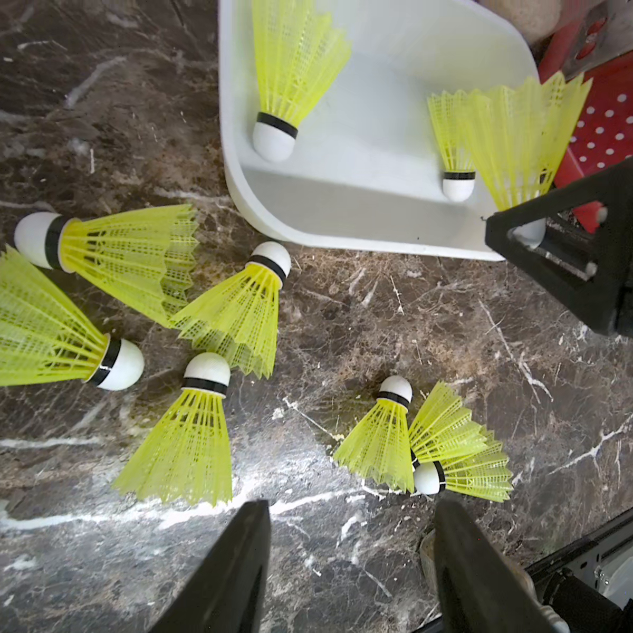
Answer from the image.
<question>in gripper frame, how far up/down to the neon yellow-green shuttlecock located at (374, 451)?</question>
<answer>Down: 0.105 m</answer>
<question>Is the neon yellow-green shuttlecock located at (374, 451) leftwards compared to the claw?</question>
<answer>Nope</answer>
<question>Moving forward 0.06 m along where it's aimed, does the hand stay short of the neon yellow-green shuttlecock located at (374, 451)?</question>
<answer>Yep</answer>
